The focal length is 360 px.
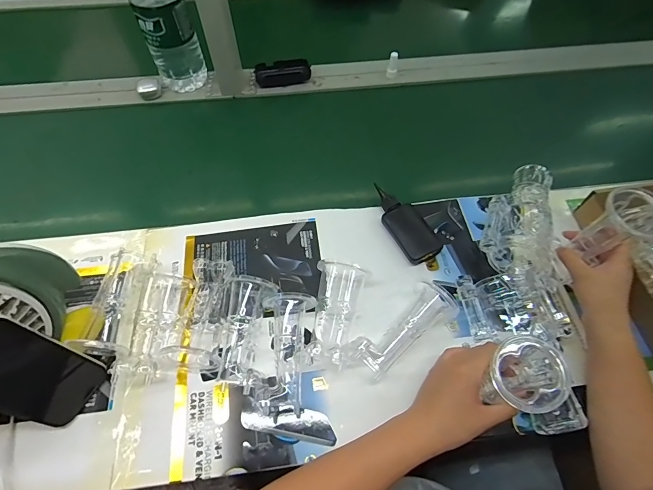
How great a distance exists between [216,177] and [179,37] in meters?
0.444

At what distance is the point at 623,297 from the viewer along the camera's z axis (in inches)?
16.82

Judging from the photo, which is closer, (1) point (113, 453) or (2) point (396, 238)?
(1) point (113, 453)

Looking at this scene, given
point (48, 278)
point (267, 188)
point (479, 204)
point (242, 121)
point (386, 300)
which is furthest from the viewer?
point (267, 188)

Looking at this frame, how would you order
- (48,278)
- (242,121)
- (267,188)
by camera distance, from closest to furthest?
(48,278) → (242,121) → (267,188)

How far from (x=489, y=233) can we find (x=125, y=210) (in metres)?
1.249

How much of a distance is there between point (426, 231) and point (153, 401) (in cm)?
42.5

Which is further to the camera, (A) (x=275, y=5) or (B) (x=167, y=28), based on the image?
(A) (x=275, y=5)

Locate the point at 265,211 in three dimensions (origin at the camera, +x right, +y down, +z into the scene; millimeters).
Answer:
(-182, -99, 1096)

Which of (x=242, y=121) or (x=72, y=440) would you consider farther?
(x=242, y=121)

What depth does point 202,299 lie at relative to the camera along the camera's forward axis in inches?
19.17

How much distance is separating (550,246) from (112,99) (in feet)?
2.632

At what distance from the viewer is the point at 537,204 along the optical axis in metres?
0.505

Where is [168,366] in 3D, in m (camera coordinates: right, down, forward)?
(-0.196, 0.151, 0.451)

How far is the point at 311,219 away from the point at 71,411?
386mm

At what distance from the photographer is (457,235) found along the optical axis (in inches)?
21.91

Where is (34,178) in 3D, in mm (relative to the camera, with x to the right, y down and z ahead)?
(-979, -224, 1221)

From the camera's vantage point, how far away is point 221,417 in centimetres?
42.7

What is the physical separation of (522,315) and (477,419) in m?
0.138

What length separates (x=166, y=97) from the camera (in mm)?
723

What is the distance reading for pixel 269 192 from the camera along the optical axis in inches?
41.65

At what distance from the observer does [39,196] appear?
1262mm

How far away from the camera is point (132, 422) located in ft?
1.395
